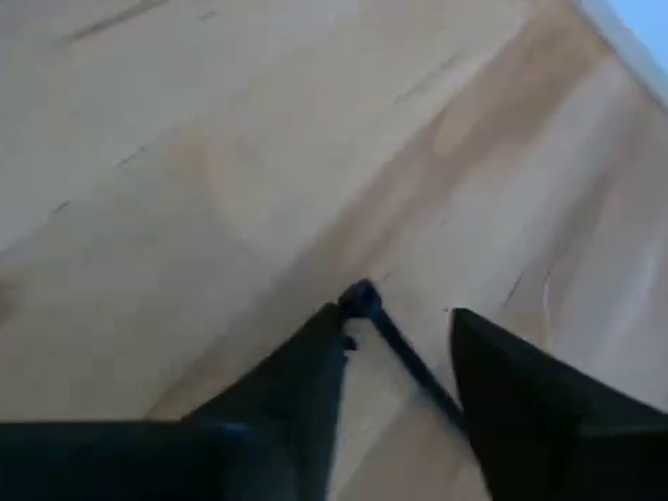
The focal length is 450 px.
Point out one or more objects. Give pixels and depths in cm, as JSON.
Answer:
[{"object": "thin black ziptie", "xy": [394, 341], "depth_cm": 11.0}]

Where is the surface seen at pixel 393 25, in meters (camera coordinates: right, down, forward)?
(0.018, -0.066, 0.132)

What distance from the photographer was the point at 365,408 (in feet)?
0.342

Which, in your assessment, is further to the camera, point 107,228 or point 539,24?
point 539,24

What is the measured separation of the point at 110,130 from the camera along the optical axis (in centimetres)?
10.4

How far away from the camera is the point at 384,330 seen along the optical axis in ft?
0.362

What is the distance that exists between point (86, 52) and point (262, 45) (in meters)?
0.041

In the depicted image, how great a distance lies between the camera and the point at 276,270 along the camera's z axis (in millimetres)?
108

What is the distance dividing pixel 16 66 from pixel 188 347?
72 mm

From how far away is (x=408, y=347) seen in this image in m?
0.111

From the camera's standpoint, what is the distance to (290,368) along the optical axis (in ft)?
0.238

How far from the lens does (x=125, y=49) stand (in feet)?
0.357

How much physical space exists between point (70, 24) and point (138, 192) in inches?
1.68

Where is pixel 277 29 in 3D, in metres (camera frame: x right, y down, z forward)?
(-0.015, -0.059, 0.121)

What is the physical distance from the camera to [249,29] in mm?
119

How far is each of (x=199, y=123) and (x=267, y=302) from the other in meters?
0.046

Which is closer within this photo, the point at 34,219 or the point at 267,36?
the point at 34,219

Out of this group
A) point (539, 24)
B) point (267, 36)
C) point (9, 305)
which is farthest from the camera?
point (539, 24)
